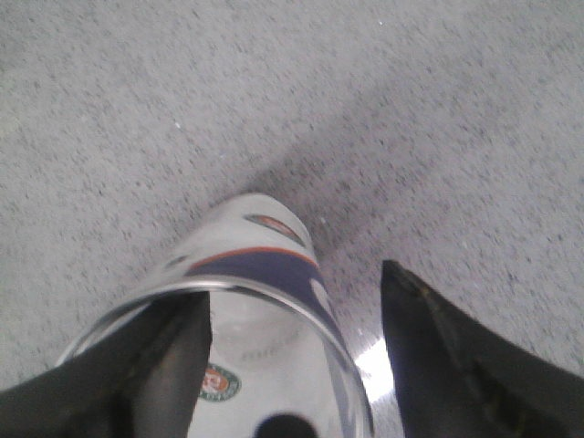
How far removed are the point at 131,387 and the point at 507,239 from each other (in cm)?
29.3

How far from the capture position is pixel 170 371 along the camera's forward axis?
0.298 ft

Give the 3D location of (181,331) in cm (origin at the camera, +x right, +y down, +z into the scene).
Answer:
(-2.4, 2.9, 9.7)

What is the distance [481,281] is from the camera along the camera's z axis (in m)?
0.305

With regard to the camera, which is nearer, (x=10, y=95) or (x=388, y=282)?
(x=388, y=282)

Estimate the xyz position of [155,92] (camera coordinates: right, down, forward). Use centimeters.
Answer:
(-10.5, -8.1, 34.4)

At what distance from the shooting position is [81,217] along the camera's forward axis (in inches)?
12.88

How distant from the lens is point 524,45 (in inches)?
13.24

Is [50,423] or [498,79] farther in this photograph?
[498,79]

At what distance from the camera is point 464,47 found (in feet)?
1.110

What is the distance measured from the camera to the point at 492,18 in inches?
13.45

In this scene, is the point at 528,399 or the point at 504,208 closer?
the point at 528,399

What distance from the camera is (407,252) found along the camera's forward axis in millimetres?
311

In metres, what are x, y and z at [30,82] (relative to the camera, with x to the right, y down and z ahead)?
(-0.203, -0.090, 0.350)

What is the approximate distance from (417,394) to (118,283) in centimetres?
26.4

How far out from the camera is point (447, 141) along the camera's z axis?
1.066 ft

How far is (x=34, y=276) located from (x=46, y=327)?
37mm

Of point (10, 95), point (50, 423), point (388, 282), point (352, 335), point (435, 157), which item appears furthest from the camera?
point (10, 95)

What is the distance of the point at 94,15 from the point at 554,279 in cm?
39.3

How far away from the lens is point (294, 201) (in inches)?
12.67

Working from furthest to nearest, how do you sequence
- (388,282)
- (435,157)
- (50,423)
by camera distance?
(435,157)
(388,282)
(50,423)

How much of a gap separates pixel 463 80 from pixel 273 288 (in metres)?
0.284

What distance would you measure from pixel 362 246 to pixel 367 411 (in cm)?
19.7
